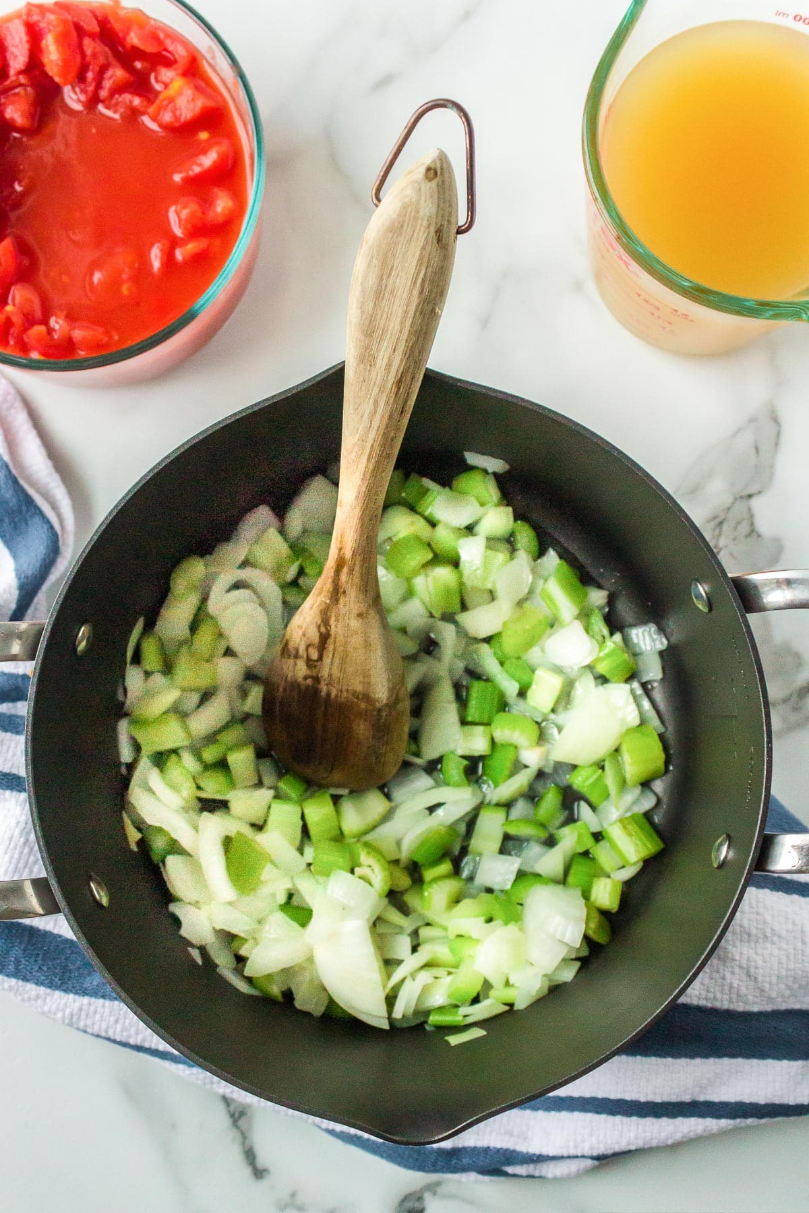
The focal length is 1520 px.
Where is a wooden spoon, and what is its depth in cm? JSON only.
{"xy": [342, 610], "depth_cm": 60.1}
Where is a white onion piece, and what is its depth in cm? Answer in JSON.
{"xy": [353, 972], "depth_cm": 62.3}
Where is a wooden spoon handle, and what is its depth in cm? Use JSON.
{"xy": [390, 342], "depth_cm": 50.1}
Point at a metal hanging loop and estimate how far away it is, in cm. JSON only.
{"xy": [406, 136], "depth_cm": 52.7}
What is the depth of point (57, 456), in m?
0.682
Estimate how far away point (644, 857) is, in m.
0.653
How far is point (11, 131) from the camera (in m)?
0.632
